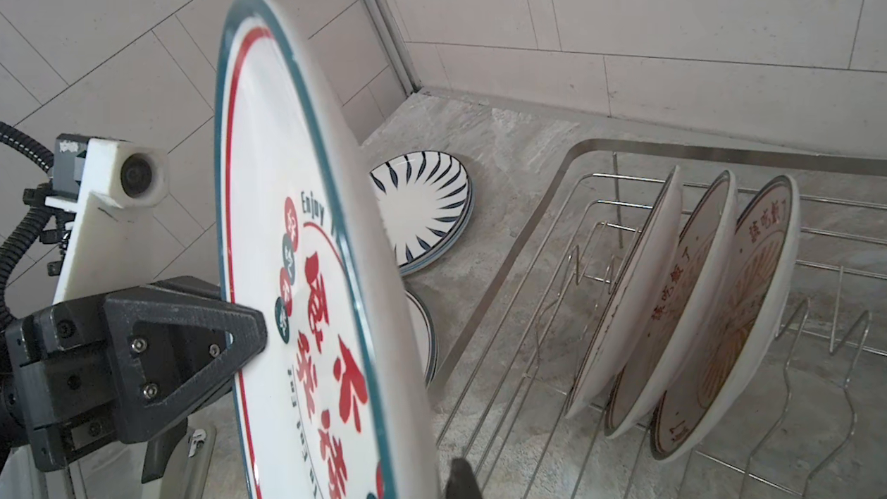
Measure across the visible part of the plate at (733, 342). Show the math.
Real size ≈ 14.4 cm
Edge pixels: (680, 453), (795, 184)
Apparent size = √((795 − 680)² + (453 − 184)²) = 293 px
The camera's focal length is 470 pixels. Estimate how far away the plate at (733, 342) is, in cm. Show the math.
Depth = focal length × real size ÷ apparent size = 470 × 14.4 ÷ 293 = 23.1 cm
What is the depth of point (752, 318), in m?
0.22
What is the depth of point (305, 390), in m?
0.17
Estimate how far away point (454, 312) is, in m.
0.51
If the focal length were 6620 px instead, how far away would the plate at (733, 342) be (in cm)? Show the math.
Depth = focal length × real size ÷ apparent size = 6620 × 14.4 ÷ 293 = 325.4 cm
